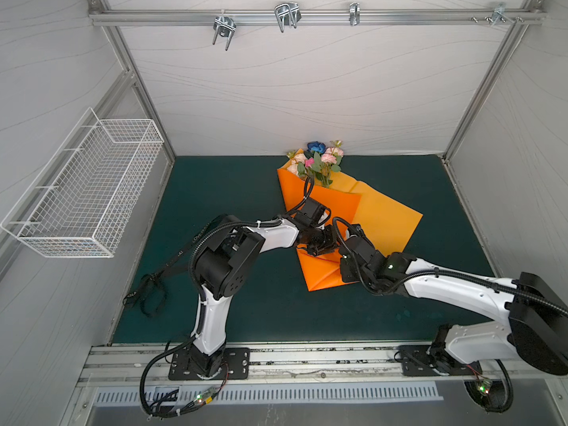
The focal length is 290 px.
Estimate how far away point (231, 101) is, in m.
1.058
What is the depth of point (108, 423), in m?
0.700
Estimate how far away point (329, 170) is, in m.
1.166
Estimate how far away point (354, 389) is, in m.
0.722
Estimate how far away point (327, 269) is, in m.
0.897
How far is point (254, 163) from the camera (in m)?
1.221
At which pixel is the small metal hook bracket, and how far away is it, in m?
(354, 18), 0.798 m
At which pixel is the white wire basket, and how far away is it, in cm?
(82, 203), 69.6 cm
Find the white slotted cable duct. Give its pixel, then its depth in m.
(246, 393), 0.713 m
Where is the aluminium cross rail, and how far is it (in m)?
(107, 17), 0.802 m
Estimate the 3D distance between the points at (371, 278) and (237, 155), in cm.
81.9
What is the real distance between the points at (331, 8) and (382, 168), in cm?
63.0
